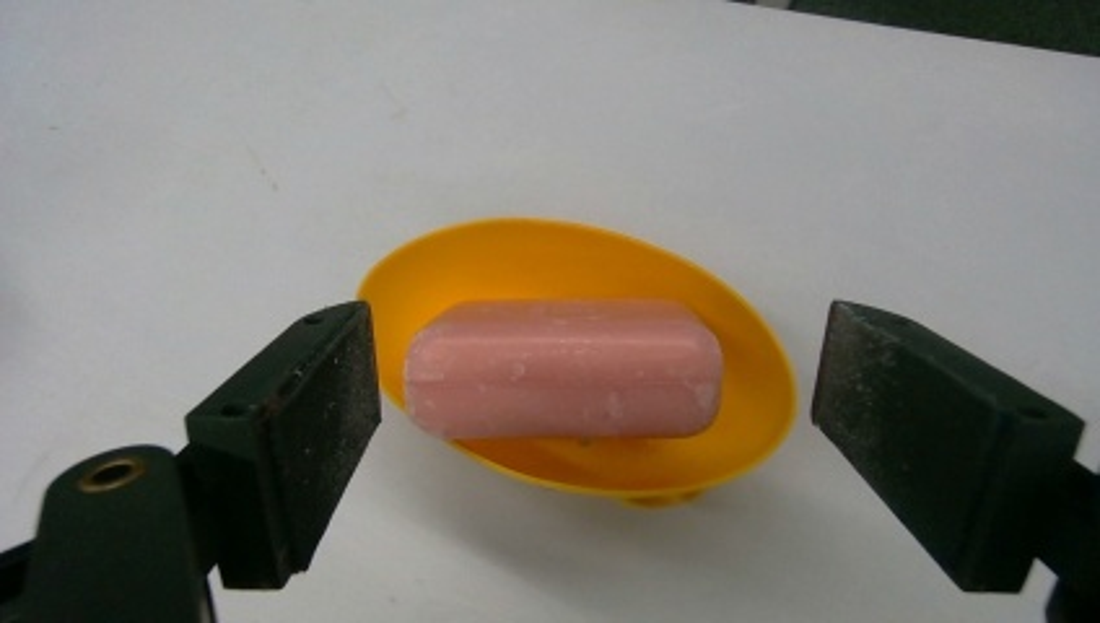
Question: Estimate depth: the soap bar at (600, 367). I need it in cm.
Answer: ~13.2 centimetres

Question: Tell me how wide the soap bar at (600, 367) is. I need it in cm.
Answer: ~3.5 centimetres

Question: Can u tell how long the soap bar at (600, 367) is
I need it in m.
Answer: ~0.075 metres

